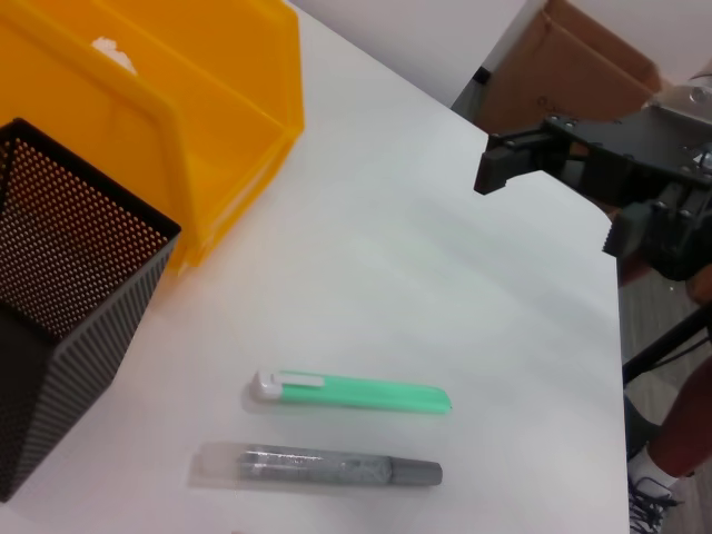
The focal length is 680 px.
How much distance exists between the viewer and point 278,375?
1.150 ft

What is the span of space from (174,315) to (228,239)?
0.07 metres

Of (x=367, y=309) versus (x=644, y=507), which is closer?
(x=367, y=309)

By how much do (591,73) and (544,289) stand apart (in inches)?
73.28

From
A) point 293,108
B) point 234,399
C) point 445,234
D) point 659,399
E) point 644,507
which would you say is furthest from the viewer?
point 659,399

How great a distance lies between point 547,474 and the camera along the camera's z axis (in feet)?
1.37

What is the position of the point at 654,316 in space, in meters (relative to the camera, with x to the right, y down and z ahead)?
(0.930, 0.141, 2.079)

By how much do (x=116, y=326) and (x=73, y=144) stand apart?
0.11 metres

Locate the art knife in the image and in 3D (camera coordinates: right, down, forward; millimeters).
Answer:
[356, 394], at (4, 68, 372)

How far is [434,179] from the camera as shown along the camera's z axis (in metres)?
0.58

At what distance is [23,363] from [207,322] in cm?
16.6

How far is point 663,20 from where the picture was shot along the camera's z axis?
237.5 cm

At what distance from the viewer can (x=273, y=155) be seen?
1.293ft

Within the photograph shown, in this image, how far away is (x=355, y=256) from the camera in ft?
1.52

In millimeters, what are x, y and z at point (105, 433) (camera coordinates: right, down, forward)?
(-107, 72, 302)

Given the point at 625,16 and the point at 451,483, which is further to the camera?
the point at 625,16

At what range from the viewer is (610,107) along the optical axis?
223.7 centimetres

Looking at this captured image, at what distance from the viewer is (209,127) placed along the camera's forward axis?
41.4 centimetres
